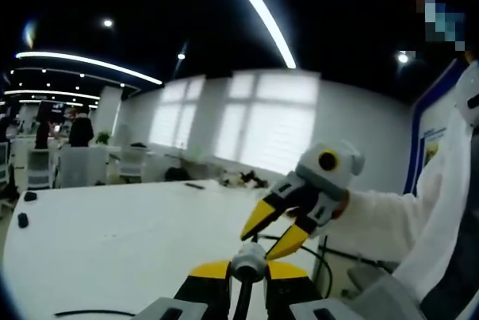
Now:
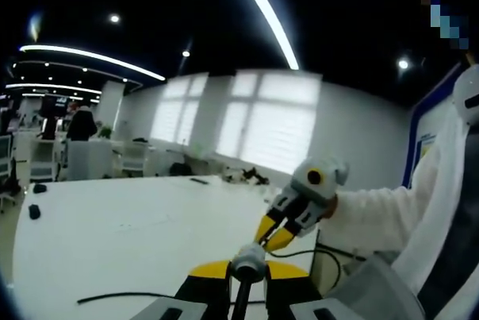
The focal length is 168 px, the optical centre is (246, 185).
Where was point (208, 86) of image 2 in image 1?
[205, 89]
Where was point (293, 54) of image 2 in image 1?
[289, 53]
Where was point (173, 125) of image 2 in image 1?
[171, 129]
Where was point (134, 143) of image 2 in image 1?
[132, 148]
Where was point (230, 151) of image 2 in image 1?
[228, 154]
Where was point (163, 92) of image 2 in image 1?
[161, 96]
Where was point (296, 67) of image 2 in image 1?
[293, 66]
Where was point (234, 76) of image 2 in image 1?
[231, 78]
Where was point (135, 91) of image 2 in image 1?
[133, 96]
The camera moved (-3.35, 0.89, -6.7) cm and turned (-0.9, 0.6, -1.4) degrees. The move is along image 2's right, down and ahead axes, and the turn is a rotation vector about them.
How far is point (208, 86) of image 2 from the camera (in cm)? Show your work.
Same point in image 1: (205, 89)
Lens distortion: too large to triangulate
Depth ≈ 288.3 cm
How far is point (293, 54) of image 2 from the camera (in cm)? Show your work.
Same point in image 1: (289, 53)
Lens distortion: too large to triangulate
Depth ≈ 158.8 cm
